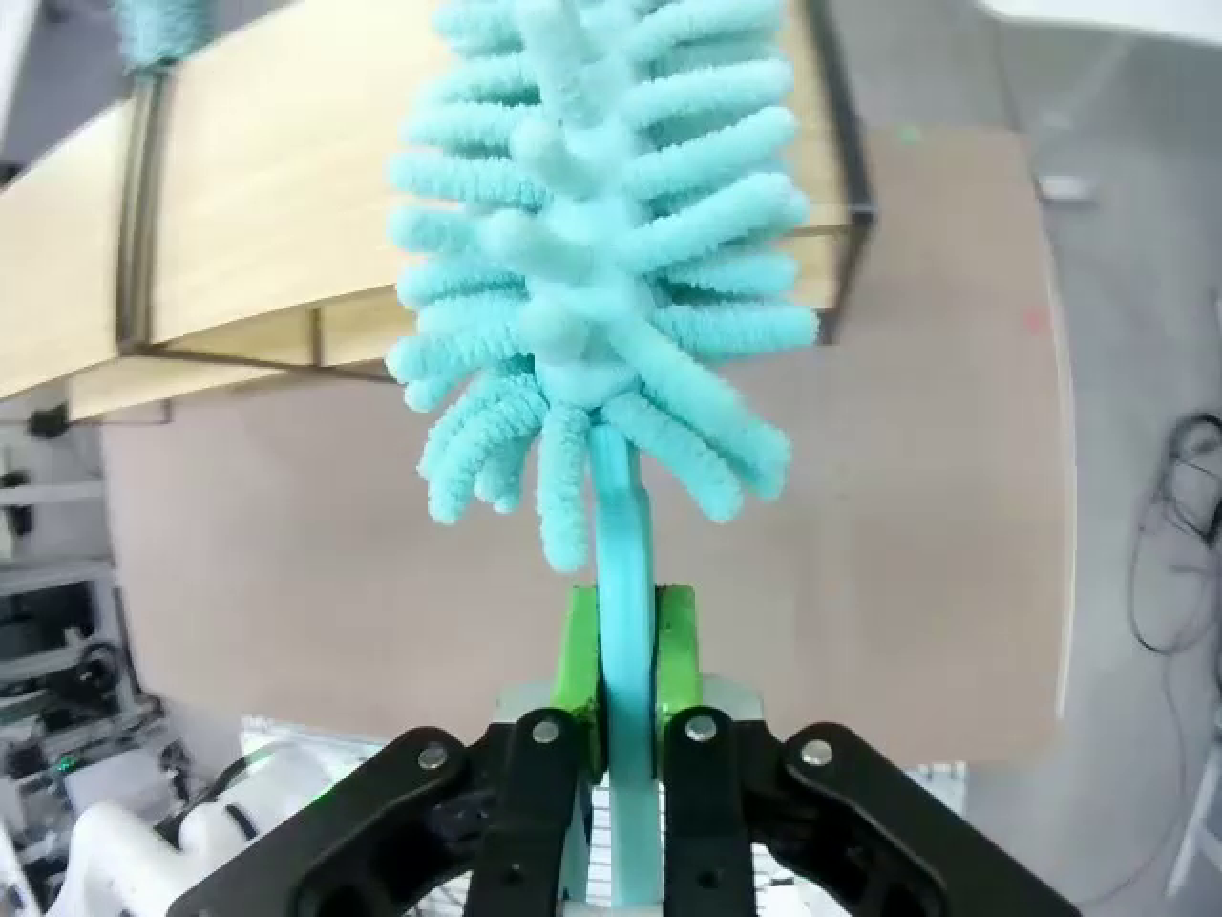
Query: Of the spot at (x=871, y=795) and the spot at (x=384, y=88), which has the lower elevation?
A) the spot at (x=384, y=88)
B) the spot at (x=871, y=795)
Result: A
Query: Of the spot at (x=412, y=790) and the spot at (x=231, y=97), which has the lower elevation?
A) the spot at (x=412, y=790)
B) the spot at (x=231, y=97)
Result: B
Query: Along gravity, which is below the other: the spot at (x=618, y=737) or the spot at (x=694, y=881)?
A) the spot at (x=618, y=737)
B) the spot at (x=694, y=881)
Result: A
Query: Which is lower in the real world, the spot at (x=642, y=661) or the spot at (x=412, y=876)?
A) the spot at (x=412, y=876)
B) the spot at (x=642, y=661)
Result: B
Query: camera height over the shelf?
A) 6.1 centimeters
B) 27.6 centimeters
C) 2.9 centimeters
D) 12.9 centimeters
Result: B
